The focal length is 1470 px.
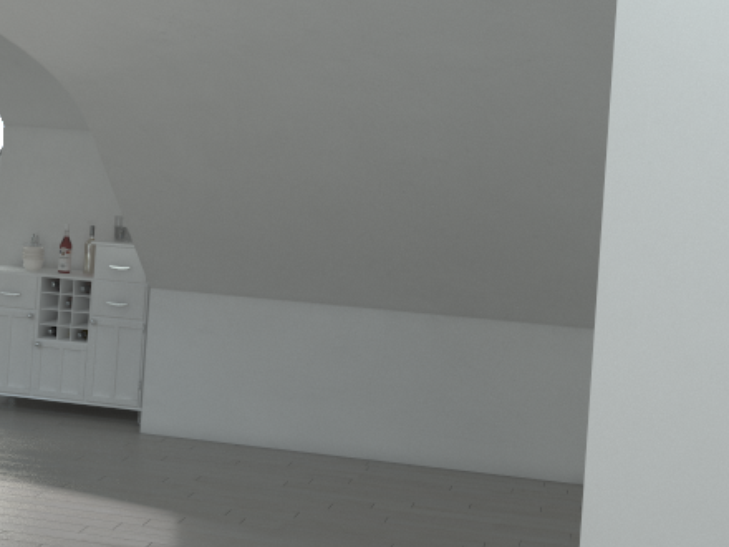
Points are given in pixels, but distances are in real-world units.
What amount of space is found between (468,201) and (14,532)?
9.50 ft

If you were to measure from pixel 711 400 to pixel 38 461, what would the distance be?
529 centimetres

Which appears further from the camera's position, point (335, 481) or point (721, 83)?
point (335, 481)

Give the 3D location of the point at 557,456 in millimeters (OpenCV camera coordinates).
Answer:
(1121, 1062, 8819)

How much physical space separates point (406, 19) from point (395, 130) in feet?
2.76

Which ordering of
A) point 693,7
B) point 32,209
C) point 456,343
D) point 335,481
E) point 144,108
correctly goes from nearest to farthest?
1. point 693,7
2. point 144,108
3. point 335,481
4. point 456,343
5. point 32,209

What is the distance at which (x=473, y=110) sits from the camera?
719cm

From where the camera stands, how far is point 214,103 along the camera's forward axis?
7465mm

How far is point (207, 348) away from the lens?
29.9ft

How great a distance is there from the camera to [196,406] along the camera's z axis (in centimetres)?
916

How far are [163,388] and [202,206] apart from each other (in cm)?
146

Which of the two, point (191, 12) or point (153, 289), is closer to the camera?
point (191, 12)

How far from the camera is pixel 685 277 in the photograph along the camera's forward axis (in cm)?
363

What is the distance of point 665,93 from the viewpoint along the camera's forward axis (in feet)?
11.8

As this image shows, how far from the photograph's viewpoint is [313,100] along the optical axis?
7319mm

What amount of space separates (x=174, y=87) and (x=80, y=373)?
9.09ft

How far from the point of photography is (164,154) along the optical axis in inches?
312

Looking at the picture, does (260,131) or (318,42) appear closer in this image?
(318,42)

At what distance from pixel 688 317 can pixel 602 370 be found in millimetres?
244

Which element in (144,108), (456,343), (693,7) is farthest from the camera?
(456,343)

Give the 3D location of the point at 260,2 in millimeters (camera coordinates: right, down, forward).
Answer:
(-481, -1261, 6758)

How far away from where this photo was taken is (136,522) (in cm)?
703

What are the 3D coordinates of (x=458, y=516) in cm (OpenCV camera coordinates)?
(47, 124, 773)
